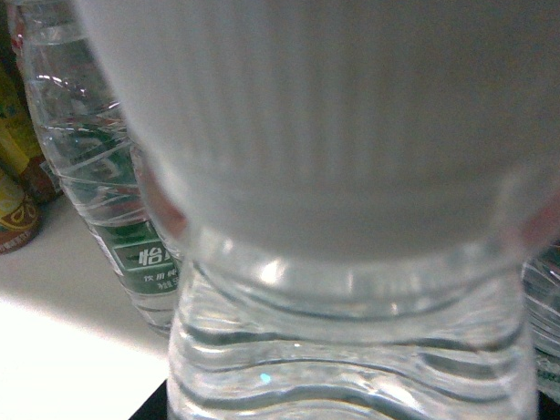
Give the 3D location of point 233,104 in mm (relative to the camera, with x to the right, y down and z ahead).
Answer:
(-27, -61, 213)

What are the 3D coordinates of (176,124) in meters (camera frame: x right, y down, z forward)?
(-0.058, -0.048, 0.206)

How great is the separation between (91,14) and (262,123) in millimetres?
97

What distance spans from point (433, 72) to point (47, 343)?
0.30 metres

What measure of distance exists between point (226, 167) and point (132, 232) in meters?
0.07

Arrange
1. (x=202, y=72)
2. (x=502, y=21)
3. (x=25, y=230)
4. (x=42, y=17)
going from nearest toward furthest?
(x=42, y=17)
(x=502, y=21)
(x=202, y=72)
(x=25, y=230)

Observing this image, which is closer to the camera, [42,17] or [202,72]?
[42,17]

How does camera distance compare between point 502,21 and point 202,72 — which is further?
point 202,72

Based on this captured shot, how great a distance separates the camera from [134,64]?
0.18 meters

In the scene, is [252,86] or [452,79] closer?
[452,79]

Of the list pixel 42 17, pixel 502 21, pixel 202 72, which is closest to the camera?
pixel 42 17

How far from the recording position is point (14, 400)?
0.23 m

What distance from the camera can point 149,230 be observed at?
17.7cm

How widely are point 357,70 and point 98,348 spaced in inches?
9.73

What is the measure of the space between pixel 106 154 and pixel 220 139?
0.256 ft

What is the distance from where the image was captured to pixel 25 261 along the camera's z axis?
32.6 centimetres

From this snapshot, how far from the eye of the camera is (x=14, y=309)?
28.8cm

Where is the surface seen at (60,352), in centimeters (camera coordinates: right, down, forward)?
(-15.5, 10.1, 25.6)

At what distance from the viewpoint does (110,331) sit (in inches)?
10.39

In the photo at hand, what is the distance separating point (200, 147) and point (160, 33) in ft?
0.21

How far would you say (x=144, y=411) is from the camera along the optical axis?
0.256 ft

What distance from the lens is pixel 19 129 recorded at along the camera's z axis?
0.33 m

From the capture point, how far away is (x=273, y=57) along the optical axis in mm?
198
